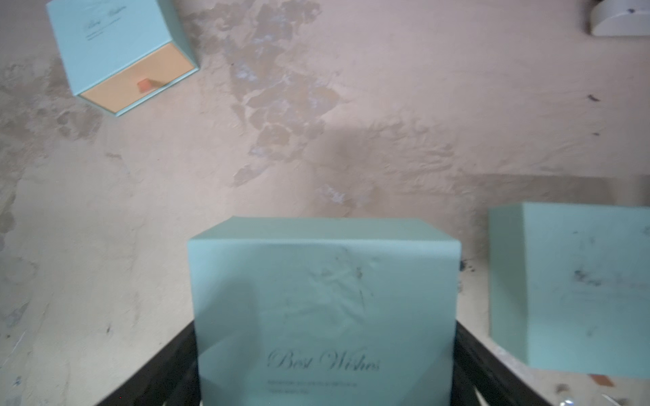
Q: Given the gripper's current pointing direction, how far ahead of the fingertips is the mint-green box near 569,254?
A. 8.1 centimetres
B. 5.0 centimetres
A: B
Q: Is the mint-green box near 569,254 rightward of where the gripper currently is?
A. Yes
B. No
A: A
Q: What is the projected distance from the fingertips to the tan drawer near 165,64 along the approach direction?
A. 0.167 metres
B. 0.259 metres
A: A
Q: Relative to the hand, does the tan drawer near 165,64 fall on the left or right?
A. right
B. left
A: B
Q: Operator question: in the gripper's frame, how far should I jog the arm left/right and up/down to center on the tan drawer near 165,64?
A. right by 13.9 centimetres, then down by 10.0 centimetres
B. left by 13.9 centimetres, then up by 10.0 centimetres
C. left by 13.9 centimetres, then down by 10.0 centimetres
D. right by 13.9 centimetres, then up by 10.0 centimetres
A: B
